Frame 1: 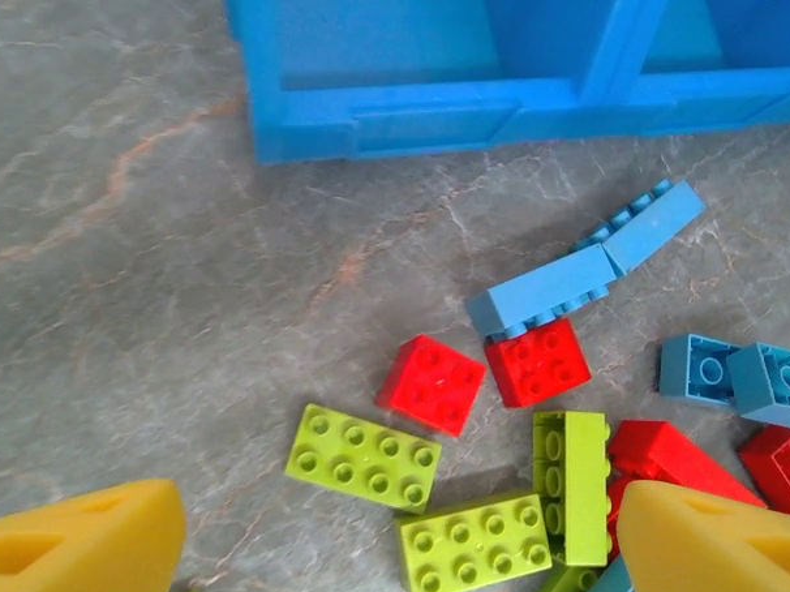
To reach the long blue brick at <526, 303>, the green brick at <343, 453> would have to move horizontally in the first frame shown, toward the right.
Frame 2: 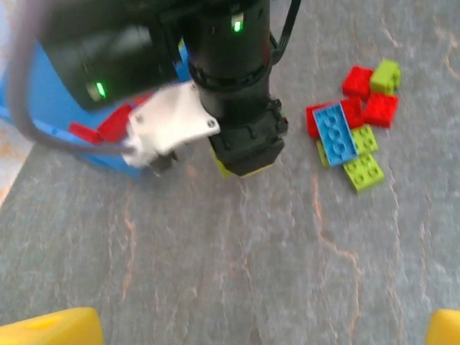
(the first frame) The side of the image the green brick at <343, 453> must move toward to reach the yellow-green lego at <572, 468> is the right.
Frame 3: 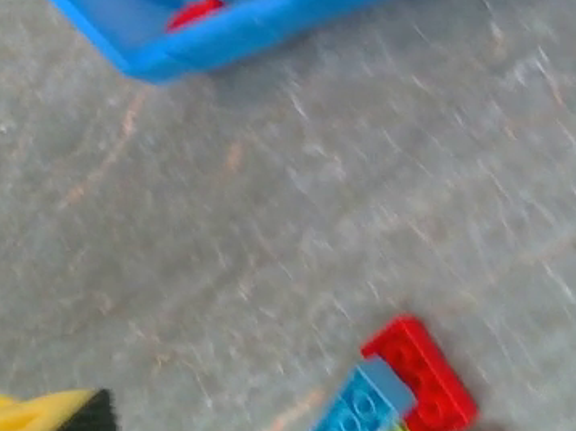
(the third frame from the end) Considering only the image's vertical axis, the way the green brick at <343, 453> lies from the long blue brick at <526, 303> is down.
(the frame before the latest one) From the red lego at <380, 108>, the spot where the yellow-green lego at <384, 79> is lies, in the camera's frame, 0.3 centimeters to the right, 3.1 centimeters up and 0.3 centimeters back.
